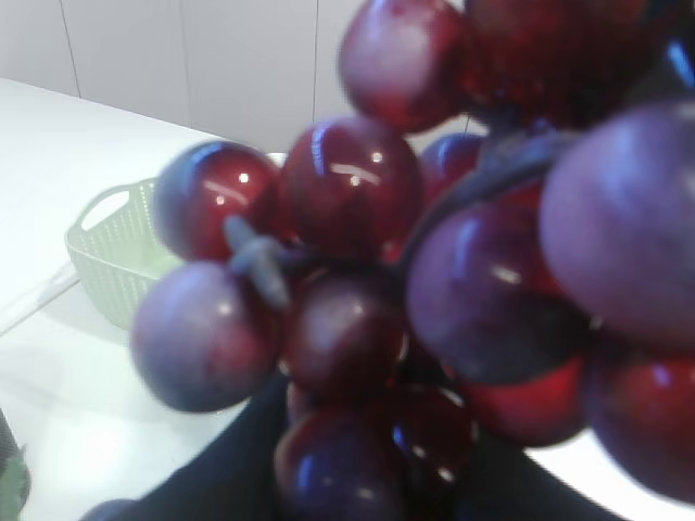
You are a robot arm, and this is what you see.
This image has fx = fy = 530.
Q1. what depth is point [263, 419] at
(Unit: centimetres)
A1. 8.6 cm

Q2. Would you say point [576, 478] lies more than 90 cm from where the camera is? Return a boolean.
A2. False

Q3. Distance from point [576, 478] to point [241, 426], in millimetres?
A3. 409 mm

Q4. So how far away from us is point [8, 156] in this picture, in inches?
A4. 30.2 in

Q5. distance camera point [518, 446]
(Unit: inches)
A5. 3.1 in

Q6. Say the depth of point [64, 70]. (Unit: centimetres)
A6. 112.7 cm

